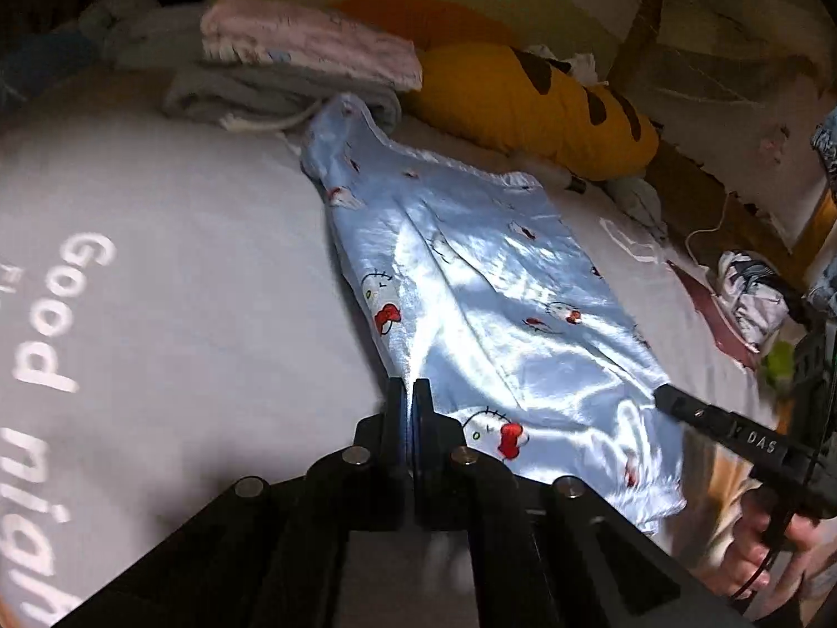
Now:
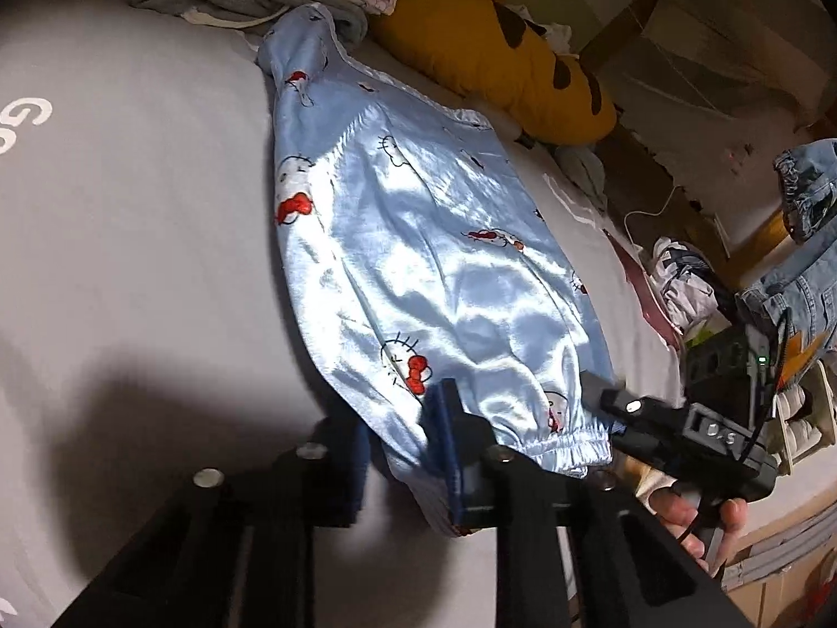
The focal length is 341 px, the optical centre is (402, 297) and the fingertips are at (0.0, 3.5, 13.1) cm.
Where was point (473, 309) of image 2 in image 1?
[540, 400]
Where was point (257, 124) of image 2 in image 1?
[314, 240]
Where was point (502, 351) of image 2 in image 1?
[576, 426]
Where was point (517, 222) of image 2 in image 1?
[573, 289]
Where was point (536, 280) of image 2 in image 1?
[596, 355]
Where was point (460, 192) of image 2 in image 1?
[513, 272]
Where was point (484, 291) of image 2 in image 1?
[548, 381]
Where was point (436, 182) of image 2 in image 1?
[488, 268]
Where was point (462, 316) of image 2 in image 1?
[531, 407]
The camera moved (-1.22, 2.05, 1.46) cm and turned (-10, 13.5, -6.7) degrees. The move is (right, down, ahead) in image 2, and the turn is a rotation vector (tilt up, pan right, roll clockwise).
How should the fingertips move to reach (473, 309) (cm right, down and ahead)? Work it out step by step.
In image 1: (540, 400)
Lens distortion: too large to triangulate
Depth ≈ 16.0 cm
Right of the camera = (x − centre x) × depth ÷ focal length = (473 − 402) × 16.0 ÷ 341 = 3.3 cm
Down from the camera = (y − centre y) × depth ÷ focal length = (309 − 297) × 16.0 ÷ 341 = 0.6 cm
Offset = (right, down, depth) − fingertips = (3.3, 0.6, 16.0) − (0.0, 3.5, 13.1) = (3.3, -2.9, 2.9) cm
Between the fingers? no
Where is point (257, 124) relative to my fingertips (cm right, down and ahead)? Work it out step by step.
In image 1: (314, 240)
Lens distortion: too large to triangulate
Depth ≈ 16.5 cm
Right of the camera ≈ -8.4 cm
Down from the camera ≈ -9.9 cm
Offset = (right, down, depth) − fingertips = (-8.4, -9.9, 16.5) − (0.0, 3.5, 13.1) = (-8.4, -13.4, 3.4) cm
Between the fingers? no
